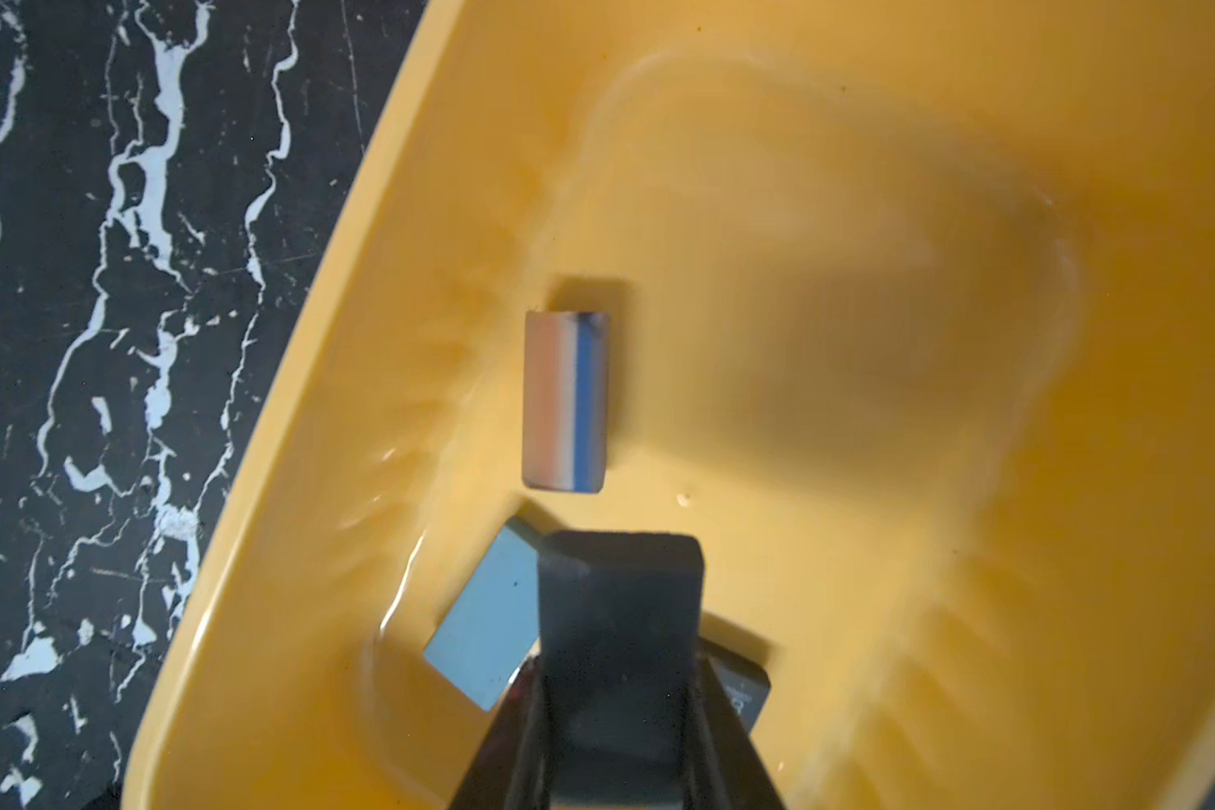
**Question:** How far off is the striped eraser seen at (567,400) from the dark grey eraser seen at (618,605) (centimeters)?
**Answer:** 7.1 centimetres

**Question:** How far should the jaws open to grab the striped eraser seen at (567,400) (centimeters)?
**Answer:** 2.2 centimetres

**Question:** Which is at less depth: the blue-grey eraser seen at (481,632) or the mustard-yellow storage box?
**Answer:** the mustard-yellow storage box

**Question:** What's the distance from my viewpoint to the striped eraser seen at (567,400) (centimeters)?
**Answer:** 14.2 centimetres

